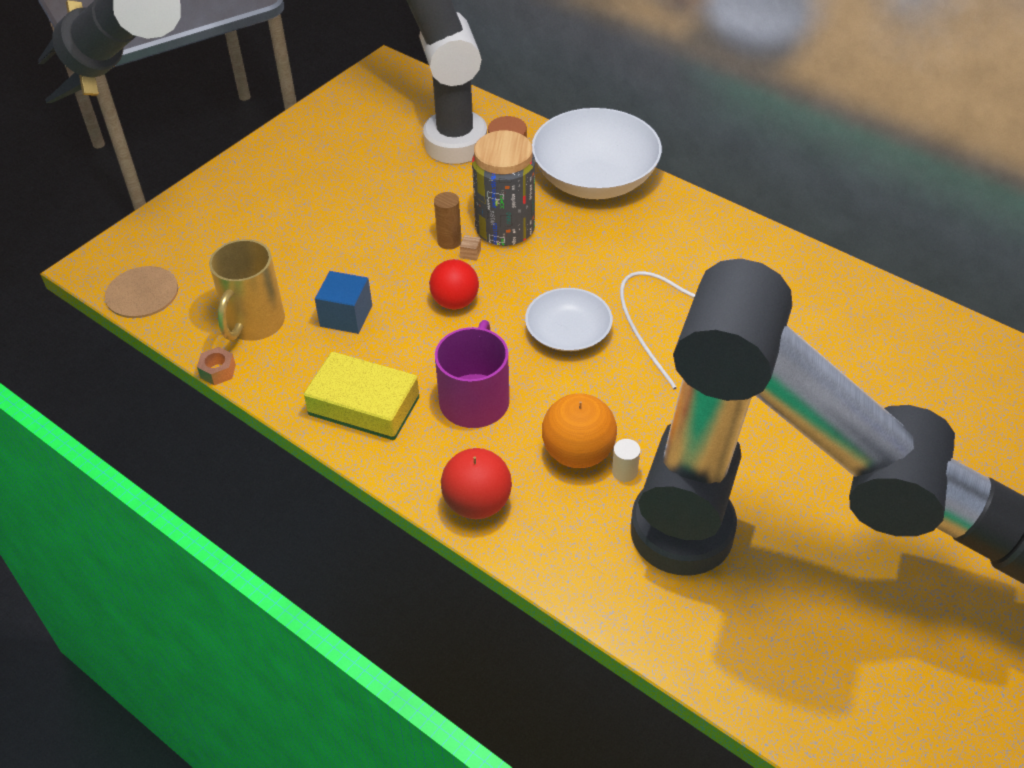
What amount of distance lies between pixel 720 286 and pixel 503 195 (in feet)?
1.798

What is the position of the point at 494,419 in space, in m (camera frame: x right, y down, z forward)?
(-0.020, 0.041, 1.341)

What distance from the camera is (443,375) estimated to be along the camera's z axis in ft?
4.241

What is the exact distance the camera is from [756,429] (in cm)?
133.3

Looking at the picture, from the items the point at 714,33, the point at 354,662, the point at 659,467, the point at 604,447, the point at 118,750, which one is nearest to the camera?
the point at 354,662

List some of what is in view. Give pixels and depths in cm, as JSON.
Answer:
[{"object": "block", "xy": [470, 248], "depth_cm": 151.2}]

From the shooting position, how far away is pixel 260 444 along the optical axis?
222.7 centimetres

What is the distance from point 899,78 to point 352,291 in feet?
2.458

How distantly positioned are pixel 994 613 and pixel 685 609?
0.309 meters

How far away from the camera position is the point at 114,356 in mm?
2385

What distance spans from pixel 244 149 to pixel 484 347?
0.575 m

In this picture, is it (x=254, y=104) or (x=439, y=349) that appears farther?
(x=254, y=104)

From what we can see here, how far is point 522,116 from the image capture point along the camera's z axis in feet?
5.688

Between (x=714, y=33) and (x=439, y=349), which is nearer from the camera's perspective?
(x=439, y=349)

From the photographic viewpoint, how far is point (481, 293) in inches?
58.52

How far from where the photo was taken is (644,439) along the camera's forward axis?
4.349 feet

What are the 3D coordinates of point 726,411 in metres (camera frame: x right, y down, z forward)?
(0.190, 0.024, 1.035)

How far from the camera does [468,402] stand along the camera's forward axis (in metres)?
1.307
